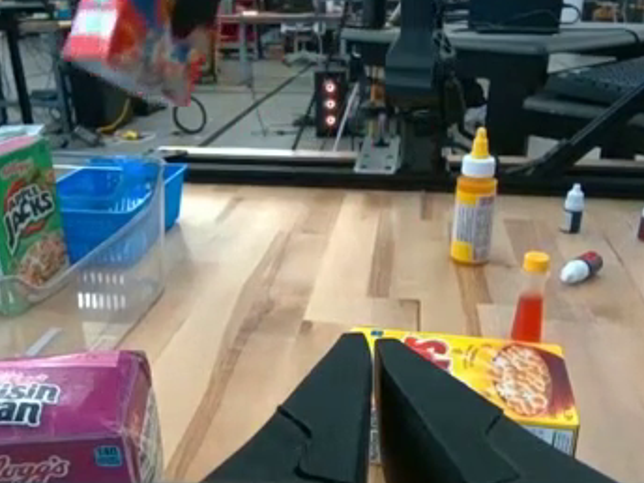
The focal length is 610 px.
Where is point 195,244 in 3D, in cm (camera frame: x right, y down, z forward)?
(-12.7, 0.3, 60.9)

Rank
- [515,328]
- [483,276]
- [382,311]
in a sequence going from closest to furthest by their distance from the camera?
1. [515,328]
2. [382,311]
3. [483,276]

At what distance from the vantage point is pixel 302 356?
0.444m

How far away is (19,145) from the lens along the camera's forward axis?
1.515 ft

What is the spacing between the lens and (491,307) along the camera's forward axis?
50.2 cm

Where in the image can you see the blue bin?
(117,210)

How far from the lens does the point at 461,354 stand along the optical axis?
0.318m

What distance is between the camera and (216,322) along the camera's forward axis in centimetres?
48.5

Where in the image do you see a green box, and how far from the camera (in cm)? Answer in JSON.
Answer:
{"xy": [2, 219], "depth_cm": 45.3}

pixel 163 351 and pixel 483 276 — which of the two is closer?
pixel 163 351

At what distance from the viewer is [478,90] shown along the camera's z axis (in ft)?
3.237

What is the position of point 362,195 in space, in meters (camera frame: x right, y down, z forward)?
(0.047, -0.053, 0.716)

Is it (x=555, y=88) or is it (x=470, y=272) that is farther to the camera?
(x=555, y=88)

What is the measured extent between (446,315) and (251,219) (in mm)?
255

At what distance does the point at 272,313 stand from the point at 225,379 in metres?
0.088

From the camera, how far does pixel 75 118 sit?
342.7cm

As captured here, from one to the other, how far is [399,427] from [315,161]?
2.308ft

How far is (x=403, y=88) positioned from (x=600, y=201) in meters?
0.257

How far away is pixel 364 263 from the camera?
0.570 meters
